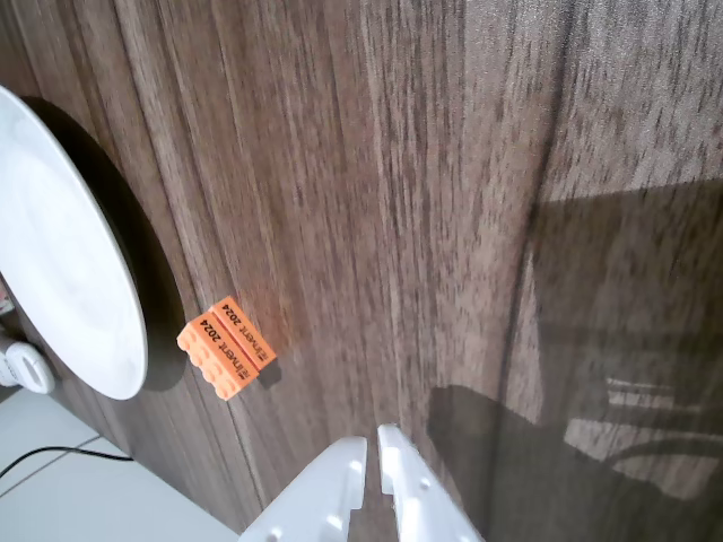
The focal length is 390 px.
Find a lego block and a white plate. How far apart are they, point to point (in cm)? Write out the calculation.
Lego block: at (227, 309), depth ≈ 17.3 cm
White plate: at (63, 268), depth ≈ 26.7 cm
Gap in the image plane ≈ 13.7 cm
Depth gap = 26.7 − 17.3 = 9.4 cm
Total distance = √(gap in the image plane² + depth gap²) = √(13.7² + 9.4²) = 16.6 cm
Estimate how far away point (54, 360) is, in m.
0.43
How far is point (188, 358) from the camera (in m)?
0.23
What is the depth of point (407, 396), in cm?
13.9
